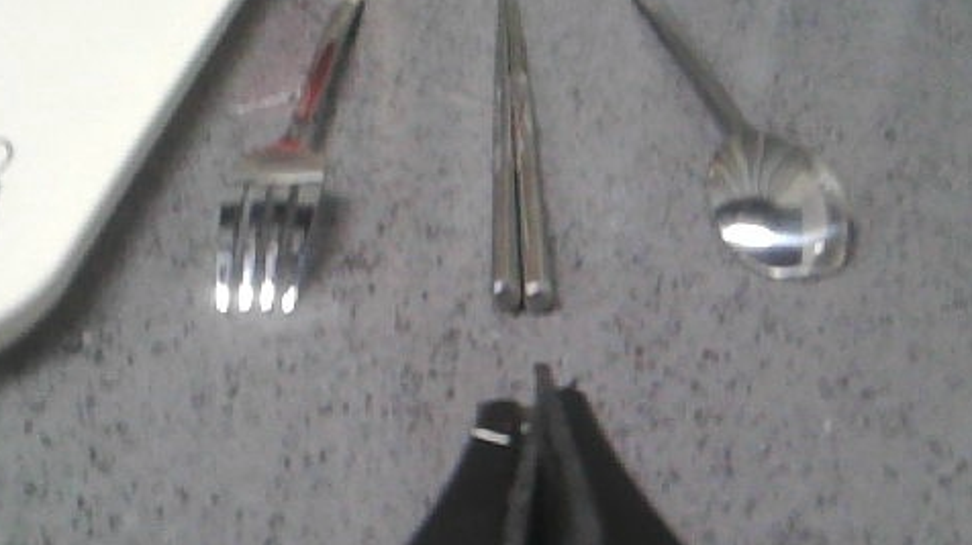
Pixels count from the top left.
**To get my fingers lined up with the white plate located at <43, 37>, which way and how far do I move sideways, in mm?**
left 163 millimetres

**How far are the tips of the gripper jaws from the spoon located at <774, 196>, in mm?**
about 169 millimetres

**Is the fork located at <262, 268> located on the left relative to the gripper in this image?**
yes

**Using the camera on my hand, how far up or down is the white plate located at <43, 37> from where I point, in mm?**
up 3 millimetres

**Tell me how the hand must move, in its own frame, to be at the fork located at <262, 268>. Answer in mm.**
left 64 millimetres, down 27 millimetres, forward 116 millimetres

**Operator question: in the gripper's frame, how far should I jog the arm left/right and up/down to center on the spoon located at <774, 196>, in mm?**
right 64 millimetres, down 23 millimetres

